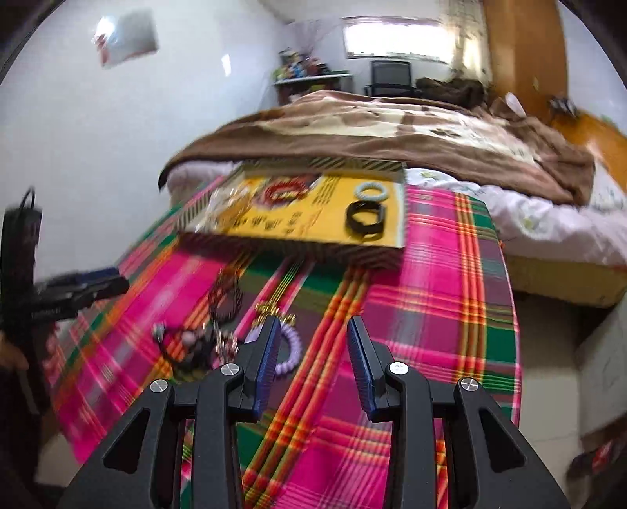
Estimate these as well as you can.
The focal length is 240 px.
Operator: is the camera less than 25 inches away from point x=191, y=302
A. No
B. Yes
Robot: B
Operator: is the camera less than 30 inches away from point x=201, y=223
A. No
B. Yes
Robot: B
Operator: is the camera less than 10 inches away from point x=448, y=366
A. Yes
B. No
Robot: A
